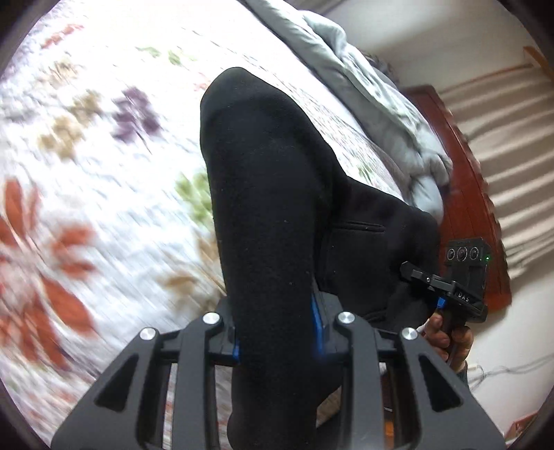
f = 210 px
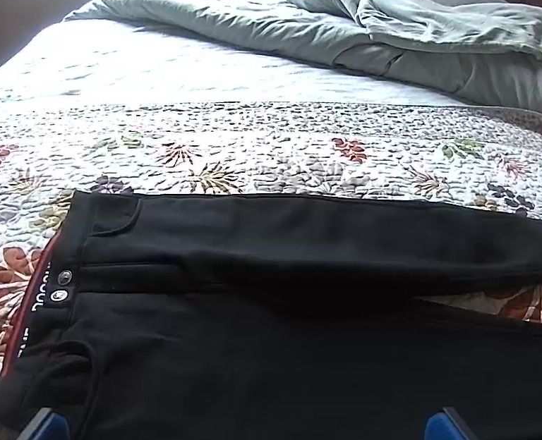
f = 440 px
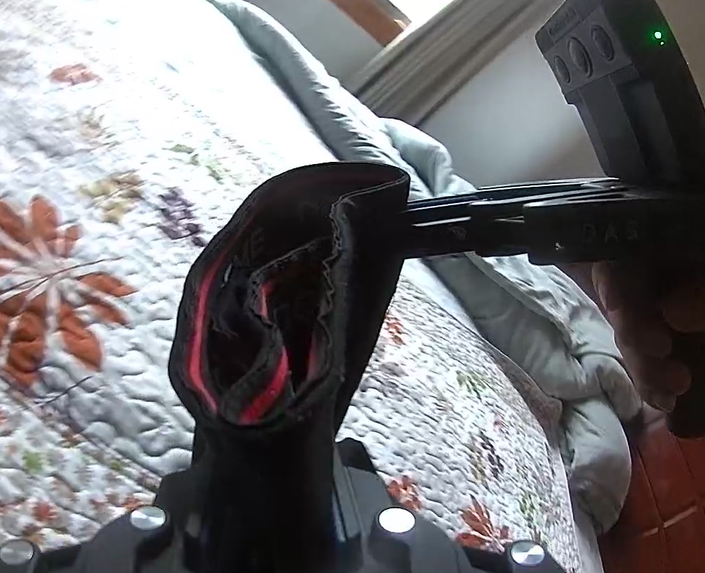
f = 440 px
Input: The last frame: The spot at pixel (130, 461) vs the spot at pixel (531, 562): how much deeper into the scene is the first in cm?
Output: About 16.1 cm
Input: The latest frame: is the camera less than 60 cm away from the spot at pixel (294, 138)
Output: Nope
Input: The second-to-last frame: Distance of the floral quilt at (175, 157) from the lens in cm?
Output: About 65.4 cm
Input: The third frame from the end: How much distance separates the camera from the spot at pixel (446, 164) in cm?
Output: About 92.4 cm
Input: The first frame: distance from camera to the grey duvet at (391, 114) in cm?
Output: About 72.1 cm
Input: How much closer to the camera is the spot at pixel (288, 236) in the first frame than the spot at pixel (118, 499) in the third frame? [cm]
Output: 11.2 cm
